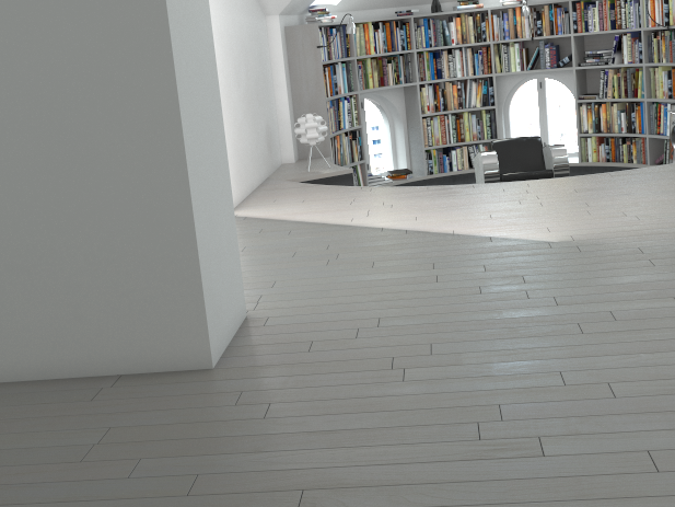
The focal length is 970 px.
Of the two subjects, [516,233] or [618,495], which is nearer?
[618,495]

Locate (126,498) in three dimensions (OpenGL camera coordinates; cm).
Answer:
(-59, -69, -276)

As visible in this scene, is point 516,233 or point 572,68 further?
point 572,68

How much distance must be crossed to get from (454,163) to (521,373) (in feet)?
27.4

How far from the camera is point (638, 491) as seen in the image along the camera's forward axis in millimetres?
2502

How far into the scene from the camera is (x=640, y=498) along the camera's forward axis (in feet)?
8.08

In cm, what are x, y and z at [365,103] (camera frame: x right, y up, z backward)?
(93, 493, -3167)

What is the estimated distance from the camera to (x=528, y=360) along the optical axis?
11.5 feet

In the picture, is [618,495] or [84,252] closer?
[618,495]

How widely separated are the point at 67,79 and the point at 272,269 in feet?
6.49

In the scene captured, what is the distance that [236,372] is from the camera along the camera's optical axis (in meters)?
3.70

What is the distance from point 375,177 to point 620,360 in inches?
313

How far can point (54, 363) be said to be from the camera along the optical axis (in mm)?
3831

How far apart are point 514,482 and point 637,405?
0.62m

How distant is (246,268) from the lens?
537 cm

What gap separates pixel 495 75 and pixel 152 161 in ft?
27.4

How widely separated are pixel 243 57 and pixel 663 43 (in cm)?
466

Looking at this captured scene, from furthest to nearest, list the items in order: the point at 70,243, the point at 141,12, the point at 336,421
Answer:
the point at 70,243, the point at 141,12, the point at 336,421

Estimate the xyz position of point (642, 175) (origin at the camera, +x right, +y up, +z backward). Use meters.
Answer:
(2.20, 0.56, -6.99)

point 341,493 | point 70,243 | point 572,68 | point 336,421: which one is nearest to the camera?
point 341,493

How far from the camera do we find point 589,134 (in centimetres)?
1111

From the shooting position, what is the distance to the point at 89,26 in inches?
138

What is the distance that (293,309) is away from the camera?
14.7 feet
